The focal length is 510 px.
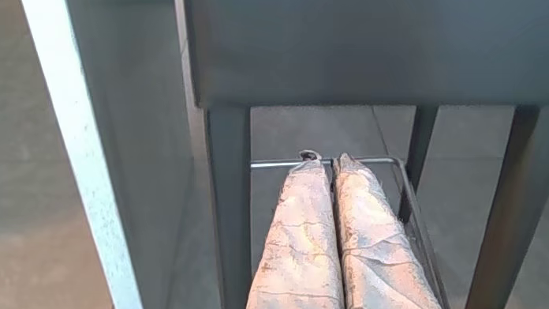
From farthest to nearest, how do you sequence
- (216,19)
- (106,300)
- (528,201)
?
(106,300)
(528,201)
(216,19)

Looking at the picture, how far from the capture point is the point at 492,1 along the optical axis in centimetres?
43.0

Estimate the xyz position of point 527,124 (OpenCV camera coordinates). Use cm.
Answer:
(25.9, -3.1, 52.3)

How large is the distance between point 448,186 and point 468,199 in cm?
5.9

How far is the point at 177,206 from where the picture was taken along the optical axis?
1.07 meters

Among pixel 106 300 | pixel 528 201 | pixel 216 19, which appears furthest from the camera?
pixel 106 300

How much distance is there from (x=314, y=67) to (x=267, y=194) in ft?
2.50

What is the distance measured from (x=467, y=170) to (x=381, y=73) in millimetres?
913

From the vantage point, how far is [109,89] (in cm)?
60.5

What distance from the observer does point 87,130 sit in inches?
21.92

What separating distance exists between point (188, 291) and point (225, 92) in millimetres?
599

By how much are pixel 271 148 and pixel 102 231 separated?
29.04 inches

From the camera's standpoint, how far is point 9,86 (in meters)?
1.60

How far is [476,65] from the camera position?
463 millimetres

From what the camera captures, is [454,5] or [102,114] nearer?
[454,5]

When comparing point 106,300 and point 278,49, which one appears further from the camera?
point 106,300

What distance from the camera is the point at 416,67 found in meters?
0.46

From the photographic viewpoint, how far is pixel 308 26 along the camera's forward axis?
1.412 feet

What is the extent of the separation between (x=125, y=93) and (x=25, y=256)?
21.32 inches

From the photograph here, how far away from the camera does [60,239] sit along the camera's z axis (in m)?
1.06

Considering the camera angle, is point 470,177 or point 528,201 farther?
point 470,177

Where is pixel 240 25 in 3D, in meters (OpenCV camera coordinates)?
(-0.026, -0.103, 0.425)

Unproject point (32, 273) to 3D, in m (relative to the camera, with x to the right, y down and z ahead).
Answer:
(-0.470, 0.230, 0.987)
